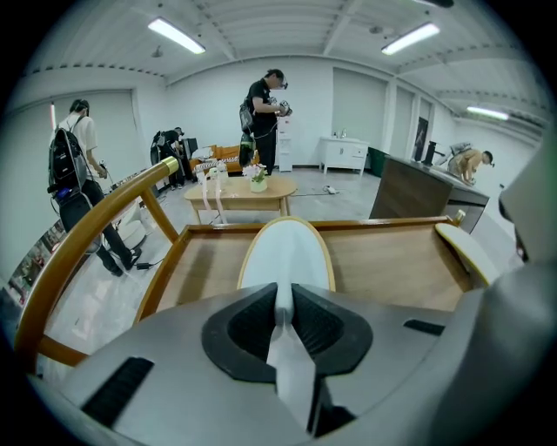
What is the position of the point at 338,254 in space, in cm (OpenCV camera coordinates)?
(8.4, 4.9, 18.5)

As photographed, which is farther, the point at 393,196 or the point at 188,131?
the point at 188,131

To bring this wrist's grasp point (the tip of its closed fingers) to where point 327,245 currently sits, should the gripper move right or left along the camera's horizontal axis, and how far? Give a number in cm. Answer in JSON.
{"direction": "right", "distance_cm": 6.2}

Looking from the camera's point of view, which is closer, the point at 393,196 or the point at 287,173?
the point at 393,196

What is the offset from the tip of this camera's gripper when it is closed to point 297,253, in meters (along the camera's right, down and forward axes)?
(0.007, -0.019, 0.027)

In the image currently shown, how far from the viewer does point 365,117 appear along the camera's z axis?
240.1 centimetres

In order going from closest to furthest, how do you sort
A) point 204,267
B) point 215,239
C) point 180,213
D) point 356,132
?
point 204,267
point 215,239
point 180,213
point 356,132

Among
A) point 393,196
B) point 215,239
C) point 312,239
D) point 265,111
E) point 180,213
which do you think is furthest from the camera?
point 180,213

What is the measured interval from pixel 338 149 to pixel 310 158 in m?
0.75

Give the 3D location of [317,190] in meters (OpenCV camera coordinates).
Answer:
(0.553, -0.502, 2.044)

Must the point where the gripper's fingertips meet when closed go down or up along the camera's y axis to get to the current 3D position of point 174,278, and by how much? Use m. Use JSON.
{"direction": "down", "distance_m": 0.032}

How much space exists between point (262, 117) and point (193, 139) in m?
2.61

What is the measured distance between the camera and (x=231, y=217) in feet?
4.92

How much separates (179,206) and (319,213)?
2130mm

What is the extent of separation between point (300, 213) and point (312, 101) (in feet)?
8.76

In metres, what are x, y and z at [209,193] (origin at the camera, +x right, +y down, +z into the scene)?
(-0.553, -0.210, 0.910)

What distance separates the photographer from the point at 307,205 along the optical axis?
5.466 feet

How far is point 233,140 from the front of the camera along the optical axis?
2774 mm

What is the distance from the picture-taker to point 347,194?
191.9 cm

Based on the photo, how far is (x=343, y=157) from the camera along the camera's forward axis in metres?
2.58

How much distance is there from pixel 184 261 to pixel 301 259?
0.19 meters

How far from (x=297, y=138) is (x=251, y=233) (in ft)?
10.53

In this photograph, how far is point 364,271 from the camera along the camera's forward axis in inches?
6.33

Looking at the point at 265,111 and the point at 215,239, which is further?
the point at 265,111

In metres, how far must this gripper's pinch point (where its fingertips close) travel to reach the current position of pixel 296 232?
0.06

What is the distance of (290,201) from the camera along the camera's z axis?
175.9 cm

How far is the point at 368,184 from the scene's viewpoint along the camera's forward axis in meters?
2.31
